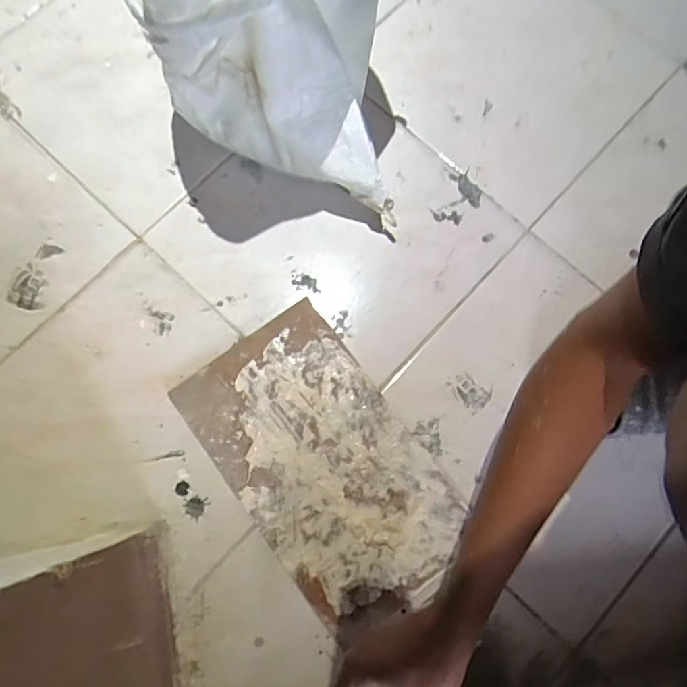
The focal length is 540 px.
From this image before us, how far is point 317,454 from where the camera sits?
530 millimetres

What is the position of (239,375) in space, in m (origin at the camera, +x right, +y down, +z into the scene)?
(-0.106, 0.033, 0.543)

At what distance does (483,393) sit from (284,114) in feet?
1.123

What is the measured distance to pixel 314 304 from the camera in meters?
0.578

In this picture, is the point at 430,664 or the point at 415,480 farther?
the point at 415,480

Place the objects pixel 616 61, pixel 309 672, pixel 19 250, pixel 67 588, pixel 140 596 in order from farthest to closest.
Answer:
pixel 616 61, pixel 19 250, pixel 309 672, pixel 140 596, pixel 67 588

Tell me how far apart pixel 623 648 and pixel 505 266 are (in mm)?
396

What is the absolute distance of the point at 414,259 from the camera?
0.590 meters

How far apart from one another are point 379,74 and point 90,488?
0.587 meters

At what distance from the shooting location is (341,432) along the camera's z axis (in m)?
0.536

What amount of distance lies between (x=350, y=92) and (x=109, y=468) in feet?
1.444

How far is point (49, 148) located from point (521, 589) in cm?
69.8

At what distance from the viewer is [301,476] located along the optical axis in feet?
1.722

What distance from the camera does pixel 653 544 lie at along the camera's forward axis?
20.60 inches

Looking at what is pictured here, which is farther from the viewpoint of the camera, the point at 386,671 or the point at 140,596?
the point at 140,596

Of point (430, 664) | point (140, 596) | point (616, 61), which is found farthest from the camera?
point (616, 61)

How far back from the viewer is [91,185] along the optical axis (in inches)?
23.95

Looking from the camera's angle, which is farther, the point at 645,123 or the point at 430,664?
the point at 645,123

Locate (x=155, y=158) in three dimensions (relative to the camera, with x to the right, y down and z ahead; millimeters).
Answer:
(-217, -214, 618)

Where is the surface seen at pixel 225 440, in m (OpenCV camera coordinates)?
(-0.117, 0.096, 0.532)

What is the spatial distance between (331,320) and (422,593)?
0.284m

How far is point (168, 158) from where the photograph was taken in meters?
0.616

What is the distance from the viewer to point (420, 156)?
620 mm
